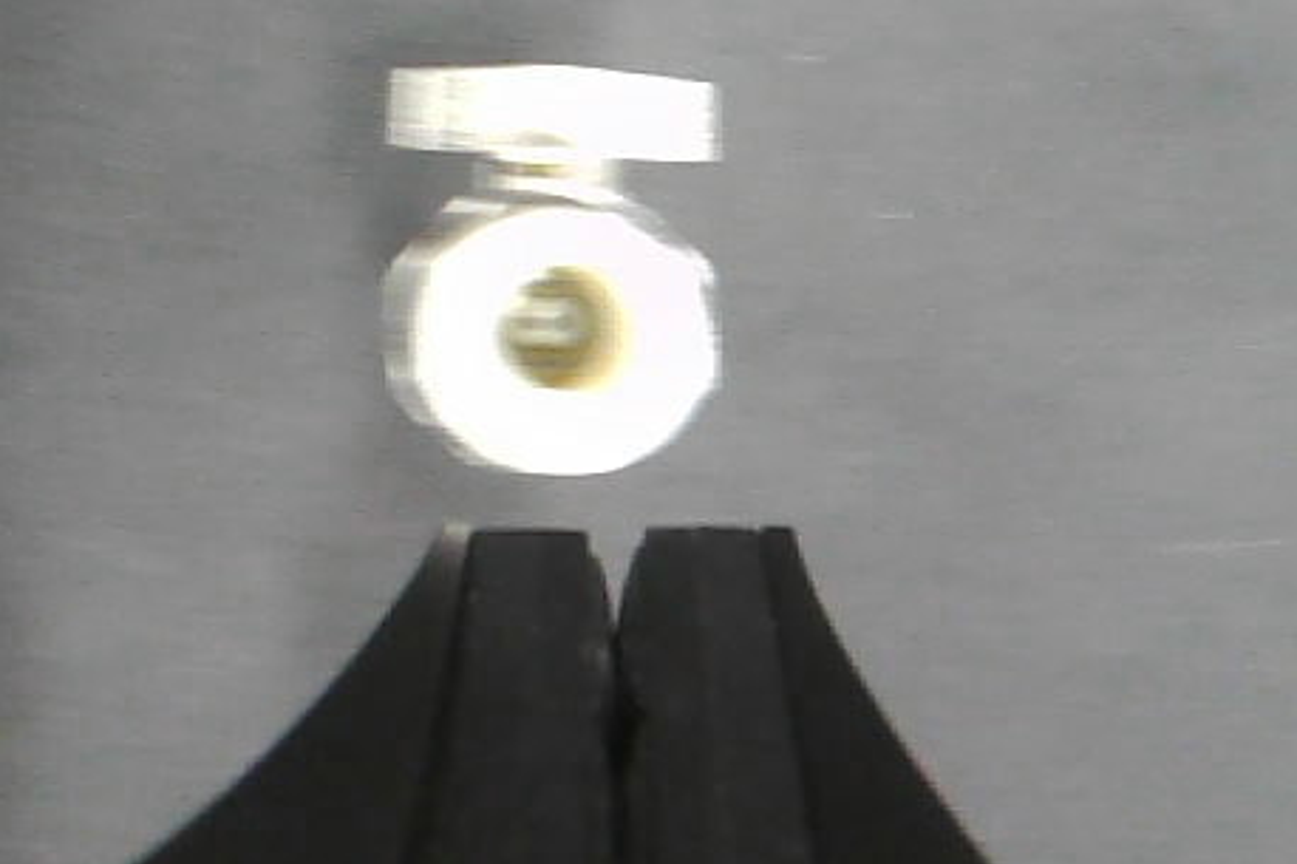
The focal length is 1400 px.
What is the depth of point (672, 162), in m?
0.275
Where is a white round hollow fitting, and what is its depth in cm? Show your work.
Pixel: (550, 321)
Endpoints: (550, 203), (554, 475)
Apparent size = √((554 - 550)² + (475 - 203)²) = 272 px
Physical size ≈ 3.7 cm
Depth = focal length · physical size / apparent size = 1400 · 3.7 / 272 = 19.0 cm
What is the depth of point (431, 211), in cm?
27.1
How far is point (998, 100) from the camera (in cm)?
28.2
